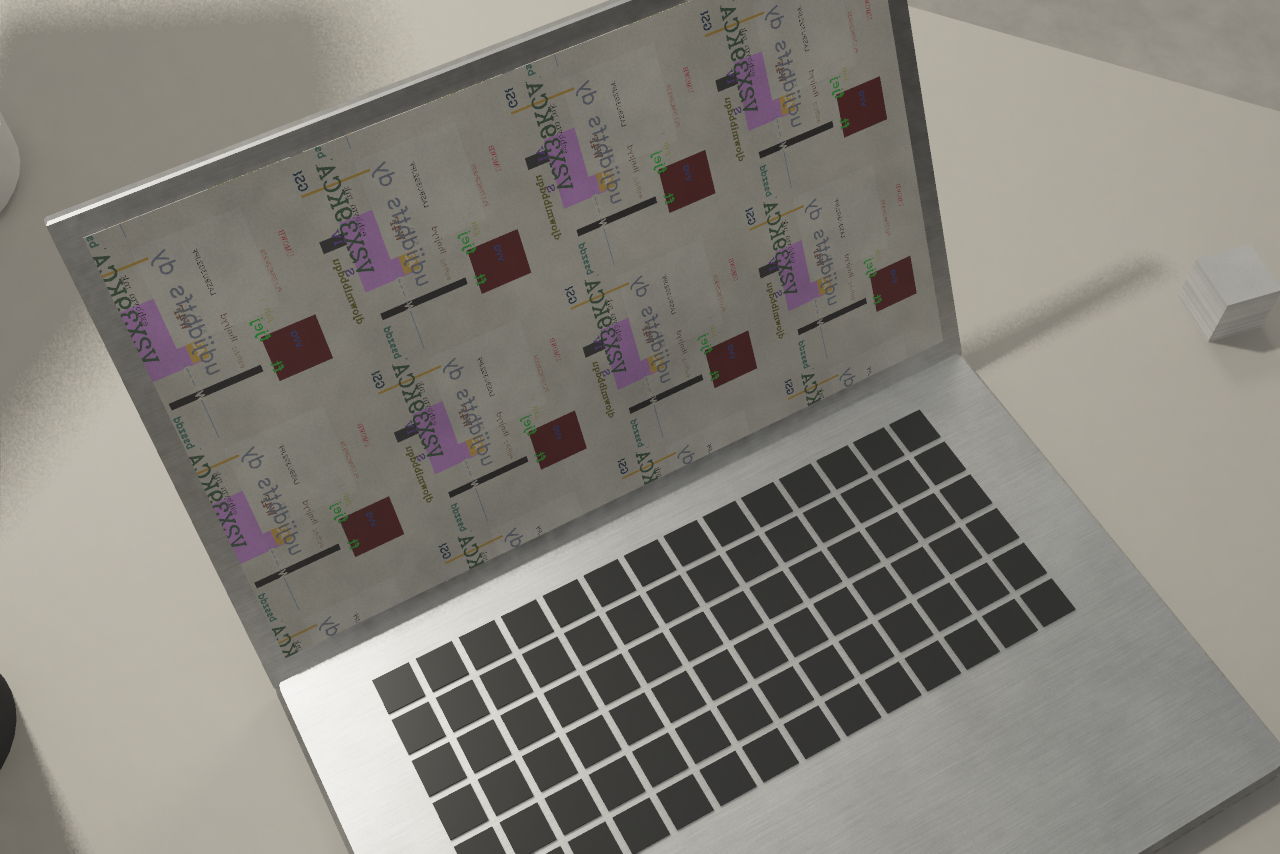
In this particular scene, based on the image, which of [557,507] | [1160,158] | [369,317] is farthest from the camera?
[1160,158]

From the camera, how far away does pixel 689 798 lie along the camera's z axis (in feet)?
1.863

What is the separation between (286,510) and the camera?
1.858ft

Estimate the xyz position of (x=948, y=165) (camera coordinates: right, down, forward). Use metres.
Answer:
(0.156, -0.132, 0.755)

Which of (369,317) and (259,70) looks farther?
(259,70)

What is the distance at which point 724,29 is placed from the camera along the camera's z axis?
1.861ft

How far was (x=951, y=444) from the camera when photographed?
2.142 feet

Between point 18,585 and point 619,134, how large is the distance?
31.7 cm

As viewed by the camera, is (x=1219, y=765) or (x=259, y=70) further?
(x=259, y=70)

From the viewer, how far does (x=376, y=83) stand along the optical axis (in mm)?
788

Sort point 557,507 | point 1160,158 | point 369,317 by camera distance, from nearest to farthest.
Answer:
point 369,317 < point 557,507 < point 1160,158

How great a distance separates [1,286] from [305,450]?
0.821 feet

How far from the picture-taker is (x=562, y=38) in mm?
542

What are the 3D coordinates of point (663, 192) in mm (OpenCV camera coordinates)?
(9, -91, 583)

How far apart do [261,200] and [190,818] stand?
24.1cm

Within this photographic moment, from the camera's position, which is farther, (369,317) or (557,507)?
(557,507)

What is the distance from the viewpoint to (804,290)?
0.629 metres

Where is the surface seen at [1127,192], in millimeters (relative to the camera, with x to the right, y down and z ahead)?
(243, -117, 745)

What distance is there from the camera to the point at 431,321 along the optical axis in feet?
1.844

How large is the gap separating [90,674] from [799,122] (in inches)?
14.31

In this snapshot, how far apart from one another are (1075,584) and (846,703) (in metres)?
0.111

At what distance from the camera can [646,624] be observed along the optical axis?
0.606 m

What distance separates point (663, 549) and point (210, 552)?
0.182 meters
